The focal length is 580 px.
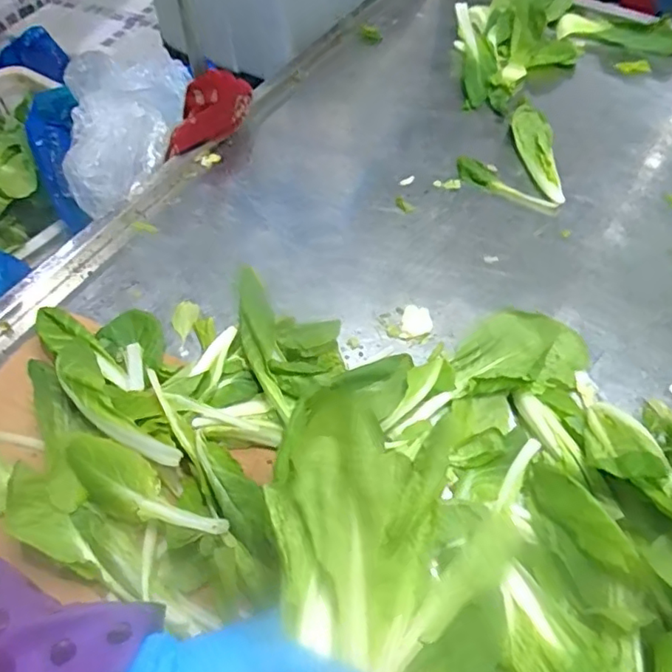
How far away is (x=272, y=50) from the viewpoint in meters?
1.250

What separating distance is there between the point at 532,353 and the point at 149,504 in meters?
0.356

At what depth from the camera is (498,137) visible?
29.69 inches

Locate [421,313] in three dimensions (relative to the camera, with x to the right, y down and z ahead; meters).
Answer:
(0.085, -0.022, 0.594)

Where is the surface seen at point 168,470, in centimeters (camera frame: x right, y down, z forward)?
(-14.0, 11.2, 47.7)

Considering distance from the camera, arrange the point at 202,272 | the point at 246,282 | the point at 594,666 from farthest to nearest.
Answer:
the point at 202,272
the point at 246,282
the point at 594,666

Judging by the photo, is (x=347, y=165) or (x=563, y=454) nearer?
(x=563, y=454)

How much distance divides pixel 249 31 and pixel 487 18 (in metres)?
0.506

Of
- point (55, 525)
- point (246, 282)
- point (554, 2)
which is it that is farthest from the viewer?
point (554, 2)

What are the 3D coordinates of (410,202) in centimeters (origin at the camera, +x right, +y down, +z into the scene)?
(8.6, -15.5, 69.0)

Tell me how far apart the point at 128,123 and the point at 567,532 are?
61.4 cm

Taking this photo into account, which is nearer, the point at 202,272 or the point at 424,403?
the point at 424,403

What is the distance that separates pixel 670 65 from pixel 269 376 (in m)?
0.761

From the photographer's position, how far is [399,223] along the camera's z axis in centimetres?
67.4

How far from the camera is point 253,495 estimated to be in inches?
17.75

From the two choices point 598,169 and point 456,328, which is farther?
point 598,169

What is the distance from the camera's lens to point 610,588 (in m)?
0.414

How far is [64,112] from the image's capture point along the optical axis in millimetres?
837

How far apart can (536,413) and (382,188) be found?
1.078 feet

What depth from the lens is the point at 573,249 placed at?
2.155ft

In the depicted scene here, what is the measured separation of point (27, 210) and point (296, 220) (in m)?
0.453

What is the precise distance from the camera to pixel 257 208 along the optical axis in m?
0.687

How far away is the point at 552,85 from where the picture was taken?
828 mm
